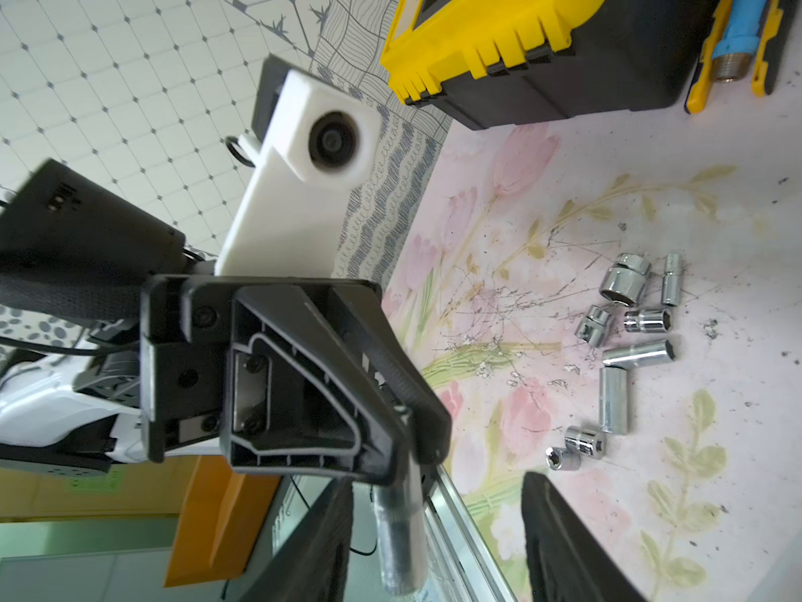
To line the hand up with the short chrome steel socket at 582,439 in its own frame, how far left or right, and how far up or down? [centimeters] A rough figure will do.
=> Right: 12 cm and down: 13 cm.
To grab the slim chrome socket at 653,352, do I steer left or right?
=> Right.
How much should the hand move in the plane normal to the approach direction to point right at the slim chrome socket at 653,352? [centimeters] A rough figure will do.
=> Right: 16 cm and down: 6 cm.
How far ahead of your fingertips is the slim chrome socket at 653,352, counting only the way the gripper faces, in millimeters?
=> 147 mm.
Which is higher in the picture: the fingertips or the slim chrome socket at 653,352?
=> The slim chrome socket at 653,352.
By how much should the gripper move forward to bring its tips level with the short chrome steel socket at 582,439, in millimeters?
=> 138 mm.
